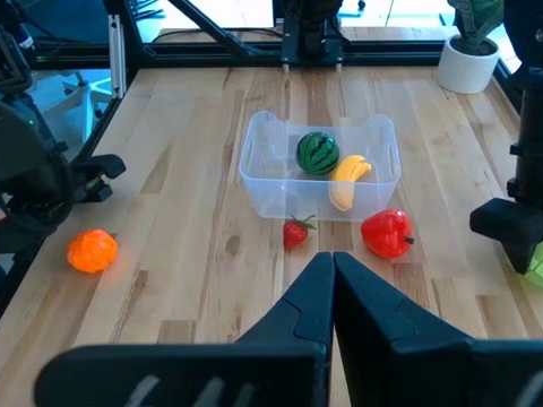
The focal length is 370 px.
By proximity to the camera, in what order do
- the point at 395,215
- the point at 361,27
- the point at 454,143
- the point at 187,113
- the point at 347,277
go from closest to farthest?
1. the point at 347,277
2. the point at 395,215
3. the point at 454,143
4. the point at 187,113
5. the point at 361,27

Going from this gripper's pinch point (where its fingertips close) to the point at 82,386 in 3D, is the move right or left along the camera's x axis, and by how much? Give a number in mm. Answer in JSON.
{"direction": "left", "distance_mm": 38}

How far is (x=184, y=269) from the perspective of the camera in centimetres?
45.6

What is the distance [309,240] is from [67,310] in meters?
0.291

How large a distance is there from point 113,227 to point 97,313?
12.0cm

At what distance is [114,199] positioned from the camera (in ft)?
1.759

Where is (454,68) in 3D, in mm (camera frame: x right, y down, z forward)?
(334, -247, 647)

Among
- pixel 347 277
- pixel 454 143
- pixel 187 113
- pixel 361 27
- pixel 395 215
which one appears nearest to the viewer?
pixel 347 277

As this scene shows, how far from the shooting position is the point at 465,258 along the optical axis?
44.3 cm

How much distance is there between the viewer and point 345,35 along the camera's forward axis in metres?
0.810

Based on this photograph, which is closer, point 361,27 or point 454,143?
point 454,143

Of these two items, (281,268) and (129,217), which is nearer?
(281,268)

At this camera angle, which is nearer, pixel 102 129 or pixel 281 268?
pixel 281 268

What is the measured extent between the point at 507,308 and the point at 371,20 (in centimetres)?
72.3

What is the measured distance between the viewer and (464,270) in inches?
17.02

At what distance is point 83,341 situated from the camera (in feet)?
1.328

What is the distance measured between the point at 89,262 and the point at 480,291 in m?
0.457

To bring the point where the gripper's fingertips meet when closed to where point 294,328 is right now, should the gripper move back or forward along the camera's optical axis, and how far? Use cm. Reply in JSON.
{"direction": "back", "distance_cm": 4.5}

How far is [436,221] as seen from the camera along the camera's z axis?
0.481 metres

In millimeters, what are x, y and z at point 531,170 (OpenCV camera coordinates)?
(268, -35, 358)

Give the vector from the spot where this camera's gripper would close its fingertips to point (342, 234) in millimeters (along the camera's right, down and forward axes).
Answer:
(74, 22, 369)

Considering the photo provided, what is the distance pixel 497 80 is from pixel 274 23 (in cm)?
50.2

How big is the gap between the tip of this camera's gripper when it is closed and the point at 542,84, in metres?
0.350

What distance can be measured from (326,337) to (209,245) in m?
0.426

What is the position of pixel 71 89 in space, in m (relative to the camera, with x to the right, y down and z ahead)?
(-0.959, -0.549, 1.847)

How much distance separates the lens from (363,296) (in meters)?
0.074

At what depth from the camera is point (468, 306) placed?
40.4cm
